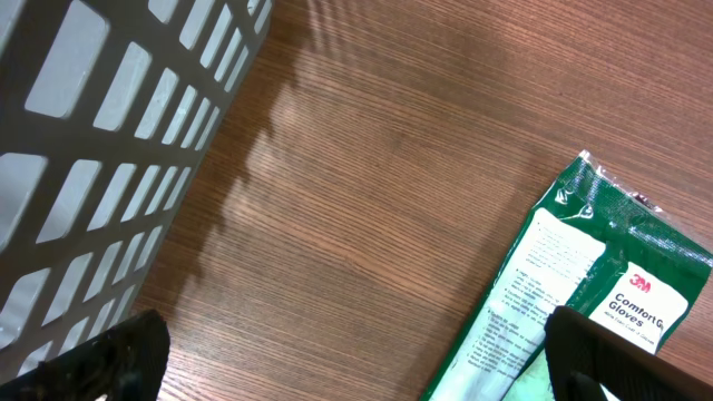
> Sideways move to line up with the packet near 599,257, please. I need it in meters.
Just about 0.165 m to the right.
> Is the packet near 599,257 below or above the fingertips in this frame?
In the frame, the packet near 599,257 is above the fingertips.
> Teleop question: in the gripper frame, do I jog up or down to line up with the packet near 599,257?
In gripper coordinates, the vertical direction toward the packet near 599,257 is down.
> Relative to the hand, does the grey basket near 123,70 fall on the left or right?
Easy: left.
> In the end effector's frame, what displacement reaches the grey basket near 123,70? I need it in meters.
It's 0.066 m to the left, 0.061 m up and 0.037 m forward.
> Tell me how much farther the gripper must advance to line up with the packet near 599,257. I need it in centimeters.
About 13.1 cm.
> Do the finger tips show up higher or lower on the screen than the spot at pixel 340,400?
In the image, the finger tips appear higher than the spot at pixel 340,400.
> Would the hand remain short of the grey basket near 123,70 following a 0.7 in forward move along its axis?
yes
